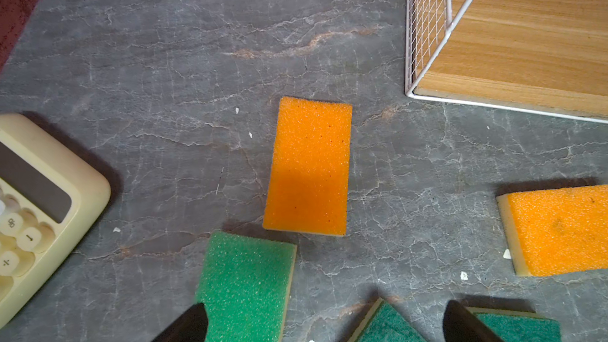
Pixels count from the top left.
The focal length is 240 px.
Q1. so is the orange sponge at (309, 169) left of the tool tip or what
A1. Yes

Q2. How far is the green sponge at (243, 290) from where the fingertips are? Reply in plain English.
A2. The gap from the gripper tips to the green sponge at (243, 290) is around 11.3 cm.

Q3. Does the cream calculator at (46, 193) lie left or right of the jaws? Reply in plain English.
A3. Measured against the claw, the cream calculator at (46, 193) lies left.

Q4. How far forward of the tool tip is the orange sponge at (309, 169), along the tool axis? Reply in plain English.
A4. Moving straight along its axis, the tool tip reaches the level of the orange sponge at (309, 169) after 13.3 cm.

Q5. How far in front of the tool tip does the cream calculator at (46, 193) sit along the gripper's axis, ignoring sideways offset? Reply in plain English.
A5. The along-axis distance from the fingertips to the cream calculator at (46, 193) works out to 10.7 cm.

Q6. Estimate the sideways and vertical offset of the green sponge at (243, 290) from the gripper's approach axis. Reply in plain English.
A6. The in-plane displacement from the gripper axis to the green sponge at (243, 290) amounts to 6.1 cm left and 6.7 cm down.

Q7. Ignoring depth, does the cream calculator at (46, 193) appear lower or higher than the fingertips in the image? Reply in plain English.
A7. In the image, the cream calculator at (46, 193) appears higher than the fingertips.

